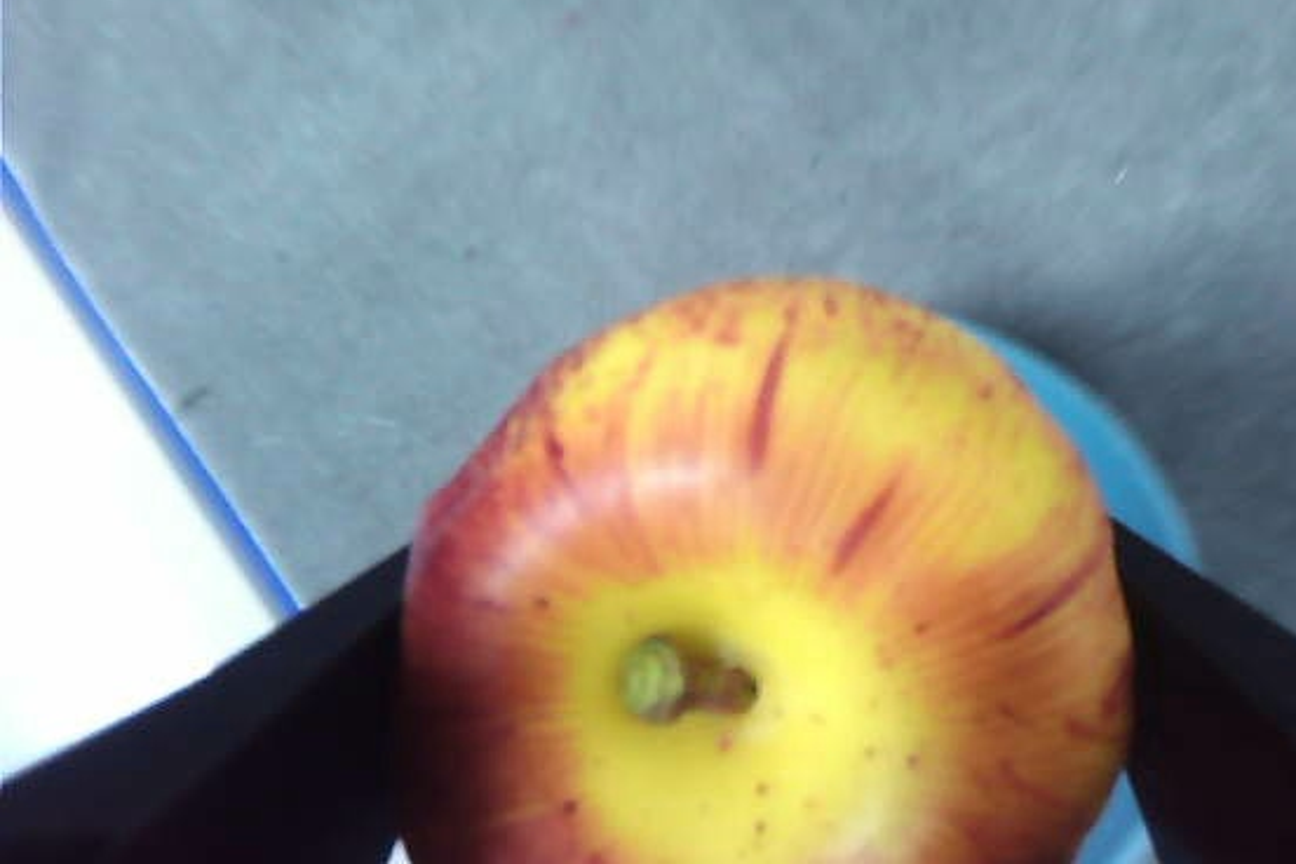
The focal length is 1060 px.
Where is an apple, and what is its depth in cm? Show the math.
Position in the image: (766, 583)
Edges: (409, 571), (1116, 571)
Size in the image = 1116 - 409 = 707 px
True size ≈ 6.2 cm
Depth = focal length × true size / size in the image = 1060 × 6.2 / 707 = 9.3 cm
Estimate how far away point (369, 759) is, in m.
0.097
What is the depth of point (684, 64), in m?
0.284
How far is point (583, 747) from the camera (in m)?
0.087
